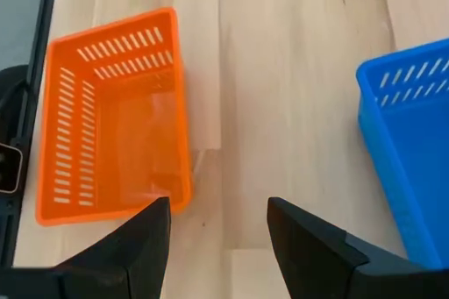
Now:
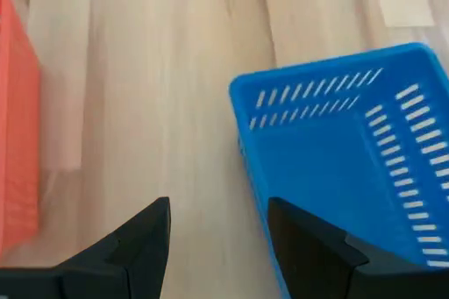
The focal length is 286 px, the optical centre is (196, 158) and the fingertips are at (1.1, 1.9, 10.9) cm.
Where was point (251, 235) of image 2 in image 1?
[373, 200]
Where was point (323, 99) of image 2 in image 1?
out of view
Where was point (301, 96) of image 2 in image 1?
[427, 74]
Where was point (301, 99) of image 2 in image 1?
[427, 76]
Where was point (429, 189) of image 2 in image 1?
out of view
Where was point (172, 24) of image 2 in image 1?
[290, 21]
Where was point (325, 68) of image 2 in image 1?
out of view
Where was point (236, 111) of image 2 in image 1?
[363, 93]
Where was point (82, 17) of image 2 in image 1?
[213, 25]
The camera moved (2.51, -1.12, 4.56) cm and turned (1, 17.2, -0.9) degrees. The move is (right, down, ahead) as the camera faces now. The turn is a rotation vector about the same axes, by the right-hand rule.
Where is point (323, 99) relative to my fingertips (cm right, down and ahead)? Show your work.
In image 1: out of view, so can't triangulate
Depth ≈ 17.5 cm
Right of the camera = (x - centre x) × depth / focal length = (323 - 196) × 17.5 / 286 = 7.8 cm
Down from the camera = (y - centre y) × depth / focal length = (99 - 158) × 17.5 / 286 = -3.6 cm
From the fingertips = (right, down, depth) - fingertips = (7.8, -3.6, 17.5) - (1.1, 1.9, 10.9) = (6.7, -5.5, 6.6) cm
Between the fingers? no
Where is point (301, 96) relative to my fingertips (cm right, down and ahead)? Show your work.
In image 1: (427, 74)
Lens distortion: small
Corrected for the turn = (427, 74) rotated by (-1, -17.2, 0.9) degrees = (310, 95)
Disparity in x = 310 - 301 = 9 px, too small to triangulate
Depth ≈ 16.6 cm
Right of the camera = (x - centre x) × depth / focal length = (301 - 196) × 16.6 / 286 = 6.1 cm
Down from the camera = (y - centre y) × depth / focal length = (96 - 158) × 16.6 / 286 = -3.6 cm
From the fingertips = (right, down, depth) - fingertips = (6.1, -3.6, 16.6) - (1.1, 1.9, 10.9) = (5.0, -5.5, 5.7) cm
Between the fingers? no
